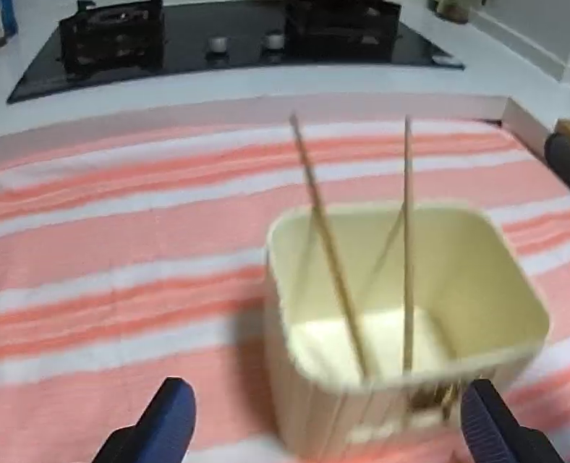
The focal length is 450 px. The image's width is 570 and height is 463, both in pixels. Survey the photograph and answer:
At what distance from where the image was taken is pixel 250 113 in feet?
1.853

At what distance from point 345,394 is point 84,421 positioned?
0.211m

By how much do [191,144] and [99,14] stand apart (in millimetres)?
418

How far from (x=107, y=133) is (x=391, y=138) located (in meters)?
0.374

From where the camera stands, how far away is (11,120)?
0.509 meters

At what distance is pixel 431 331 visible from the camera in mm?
358

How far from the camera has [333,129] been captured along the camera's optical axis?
58.1cm

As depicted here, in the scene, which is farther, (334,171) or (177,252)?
(334,171)

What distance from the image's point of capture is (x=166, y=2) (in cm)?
93.6

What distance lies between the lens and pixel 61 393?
30.2cm

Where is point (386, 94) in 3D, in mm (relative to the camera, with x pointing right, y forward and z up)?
(139, 596, 194)

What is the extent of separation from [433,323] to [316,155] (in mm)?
270

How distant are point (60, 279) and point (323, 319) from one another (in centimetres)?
25.0

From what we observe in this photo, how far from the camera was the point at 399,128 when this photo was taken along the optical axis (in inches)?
24.03

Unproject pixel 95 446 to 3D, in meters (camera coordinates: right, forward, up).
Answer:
(-0.139, 0.273, -0.150)

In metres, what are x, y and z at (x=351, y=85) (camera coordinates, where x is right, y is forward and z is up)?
(0.090, 0.602, 0.206)

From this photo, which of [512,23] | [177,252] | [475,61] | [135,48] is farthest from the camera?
[512,23]

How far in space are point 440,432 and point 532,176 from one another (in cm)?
42.9

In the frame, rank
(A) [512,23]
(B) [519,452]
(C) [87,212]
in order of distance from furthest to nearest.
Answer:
(A) [512,23] > (C) [87,212] > (B) [519,452]

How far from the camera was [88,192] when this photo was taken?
48.0 cm

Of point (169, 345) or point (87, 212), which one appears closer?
point (169, 345)

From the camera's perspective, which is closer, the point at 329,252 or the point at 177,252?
the point at 329,252

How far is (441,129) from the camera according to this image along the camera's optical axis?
0.624 meters
